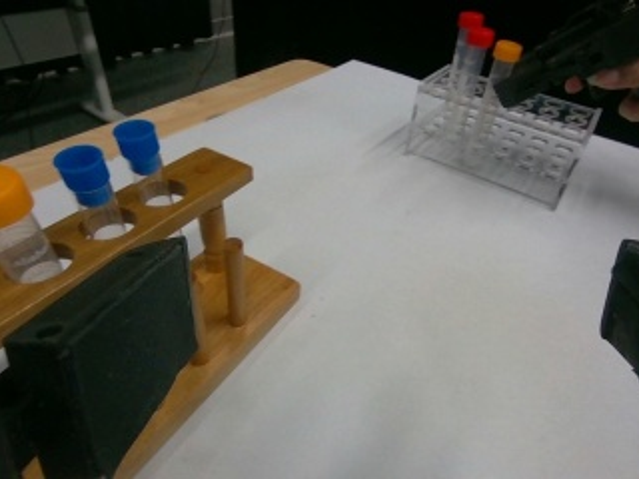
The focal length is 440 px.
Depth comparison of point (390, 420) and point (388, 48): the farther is point (388, 48).
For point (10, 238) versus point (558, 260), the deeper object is point (558, 260).
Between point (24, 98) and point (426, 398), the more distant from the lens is point (24, 98).
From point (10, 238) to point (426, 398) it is 7.8 inches.
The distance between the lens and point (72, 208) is 13.3 inches.
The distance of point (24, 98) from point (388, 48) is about 58.9 inches.
